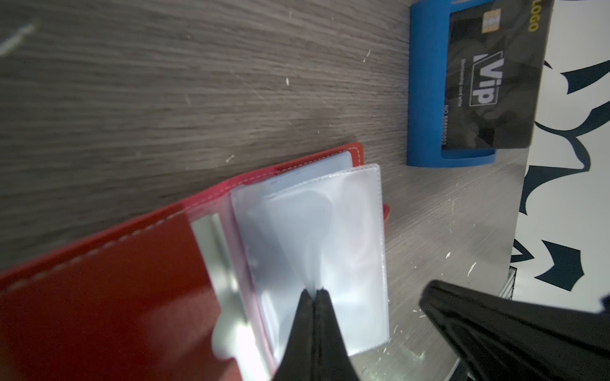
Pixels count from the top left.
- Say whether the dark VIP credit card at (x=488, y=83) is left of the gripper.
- No
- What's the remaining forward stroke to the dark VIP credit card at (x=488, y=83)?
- Approximately 91mm
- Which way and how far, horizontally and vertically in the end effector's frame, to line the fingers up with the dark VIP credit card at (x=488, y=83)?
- 120mm to the right, 80mm up
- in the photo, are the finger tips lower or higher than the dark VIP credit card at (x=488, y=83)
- Lower
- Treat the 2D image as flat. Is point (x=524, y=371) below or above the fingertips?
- Below
